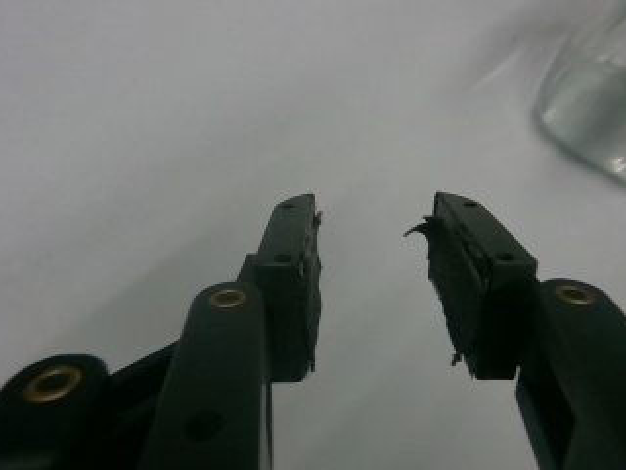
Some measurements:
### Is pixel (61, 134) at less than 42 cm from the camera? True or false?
True.

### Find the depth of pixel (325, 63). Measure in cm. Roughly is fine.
20 cm.

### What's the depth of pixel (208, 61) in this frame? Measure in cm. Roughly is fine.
19 cm.

